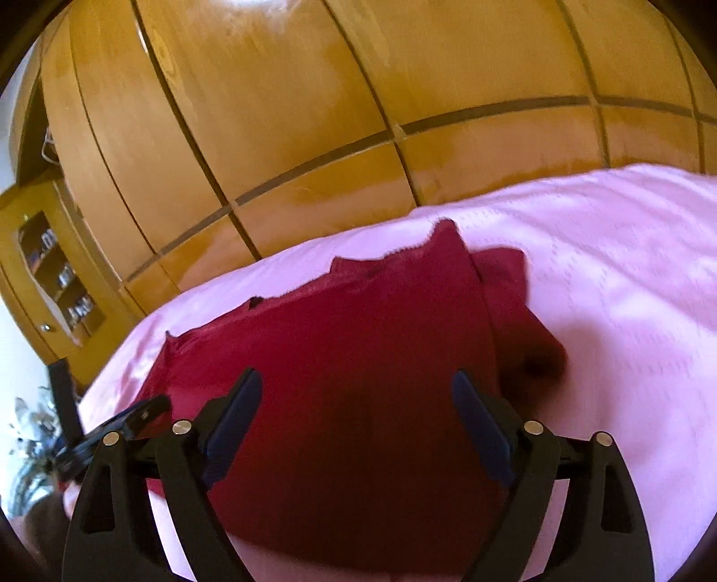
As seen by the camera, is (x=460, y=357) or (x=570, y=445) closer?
(x=570, y=445)

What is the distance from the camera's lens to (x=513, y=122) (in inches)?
12.67

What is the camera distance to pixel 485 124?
0.339m

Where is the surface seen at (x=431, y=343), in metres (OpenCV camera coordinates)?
(0.044, 0.028, 0.163)

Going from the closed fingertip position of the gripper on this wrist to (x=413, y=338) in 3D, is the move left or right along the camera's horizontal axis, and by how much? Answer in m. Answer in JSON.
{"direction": "right", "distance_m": 0.034}

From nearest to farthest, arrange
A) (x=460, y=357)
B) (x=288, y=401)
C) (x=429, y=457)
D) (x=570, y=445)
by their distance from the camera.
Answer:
(x=570, y=445), (x=429, y=457), (x=460, y=357), (x=288, y=401)

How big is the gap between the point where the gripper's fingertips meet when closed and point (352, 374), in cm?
4.3

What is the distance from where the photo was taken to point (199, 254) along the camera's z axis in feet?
2.083

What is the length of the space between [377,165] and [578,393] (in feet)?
1.406

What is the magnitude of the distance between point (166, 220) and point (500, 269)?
74.6cm

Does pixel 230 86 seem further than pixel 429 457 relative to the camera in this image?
Yes

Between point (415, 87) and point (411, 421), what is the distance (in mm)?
437

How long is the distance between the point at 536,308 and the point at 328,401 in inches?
6.43

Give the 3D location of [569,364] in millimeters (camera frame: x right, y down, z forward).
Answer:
(132, 42, 133)

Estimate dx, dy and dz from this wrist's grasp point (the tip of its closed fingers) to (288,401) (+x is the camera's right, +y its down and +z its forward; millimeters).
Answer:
(-48, 34, 44)

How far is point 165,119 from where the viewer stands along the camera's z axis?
0.398 meters

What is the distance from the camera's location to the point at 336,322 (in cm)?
21.3

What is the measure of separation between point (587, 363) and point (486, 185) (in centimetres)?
37.1

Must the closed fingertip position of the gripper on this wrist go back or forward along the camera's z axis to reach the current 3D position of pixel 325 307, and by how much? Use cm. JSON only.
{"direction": "forward", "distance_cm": 10.4}

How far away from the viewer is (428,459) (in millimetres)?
115

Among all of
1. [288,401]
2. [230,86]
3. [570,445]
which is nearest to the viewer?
[570,445]

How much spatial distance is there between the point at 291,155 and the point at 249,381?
45.1 cm

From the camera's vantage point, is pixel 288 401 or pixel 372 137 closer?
pixel 288 401

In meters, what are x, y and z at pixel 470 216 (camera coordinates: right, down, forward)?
(0.137, -0.100, 0.309)

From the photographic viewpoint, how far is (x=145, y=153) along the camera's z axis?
0.454m

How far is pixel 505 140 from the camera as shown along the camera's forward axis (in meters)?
0.346

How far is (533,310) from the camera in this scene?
178 mm
